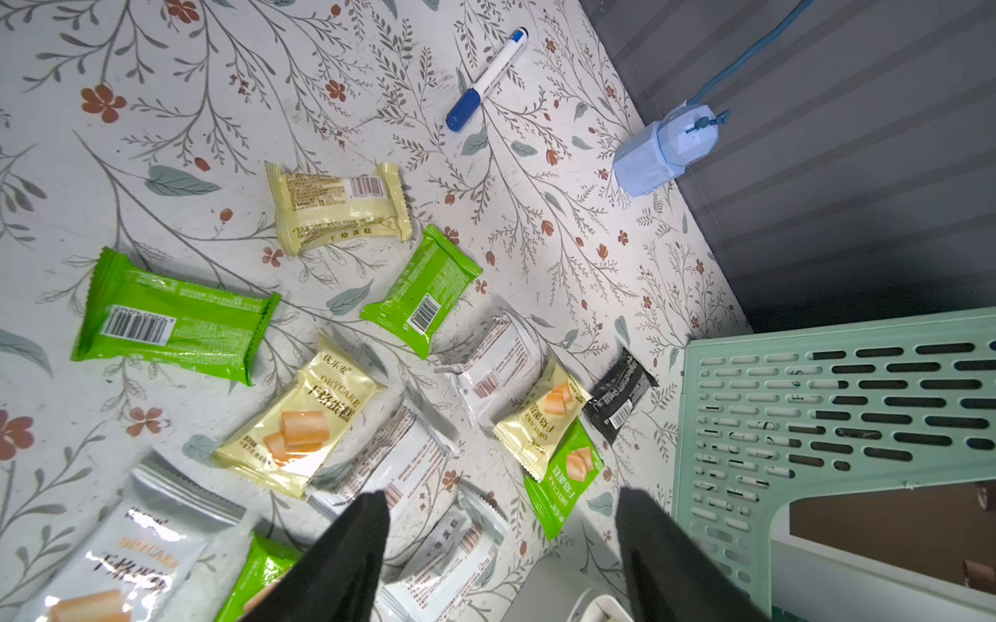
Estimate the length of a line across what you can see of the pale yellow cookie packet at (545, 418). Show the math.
Real span ≈ 8.1 cm
Edges: (515, 457), (575, 380)
Apparent span = √((575 - 515)² + (457 - 380)²) = 98 px
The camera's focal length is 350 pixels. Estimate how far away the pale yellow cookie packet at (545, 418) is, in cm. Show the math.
Distance from the camera = focal length · real span / apparent span = 350 · 8.1 / 98 = 28.9 cm
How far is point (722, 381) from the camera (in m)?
0.375
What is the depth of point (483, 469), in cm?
27.1
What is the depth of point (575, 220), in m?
0.367
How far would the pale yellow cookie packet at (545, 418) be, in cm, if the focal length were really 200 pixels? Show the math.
Distance from the camera = focal length · real span / apparent span = 200 · 8.1 / 98 = 16.5 cm
